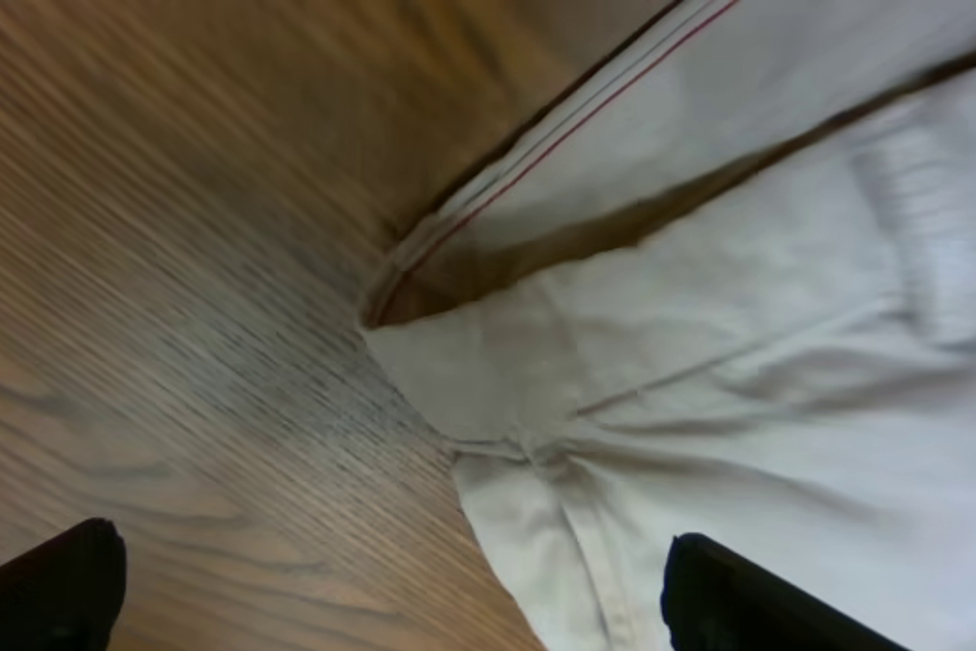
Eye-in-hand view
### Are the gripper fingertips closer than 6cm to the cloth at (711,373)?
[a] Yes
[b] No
b

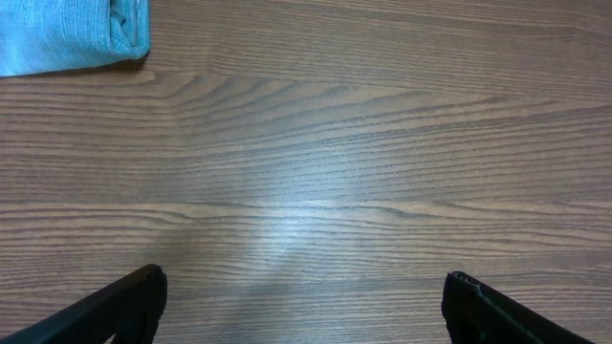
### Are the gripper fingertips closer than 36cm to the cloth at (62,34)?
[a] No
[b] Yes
b

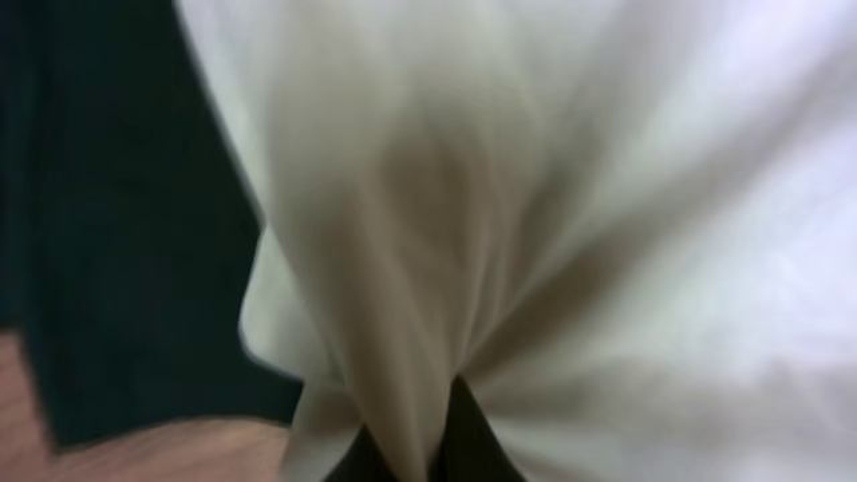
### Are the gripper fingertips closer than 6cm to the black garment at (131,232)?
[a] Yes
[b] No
b

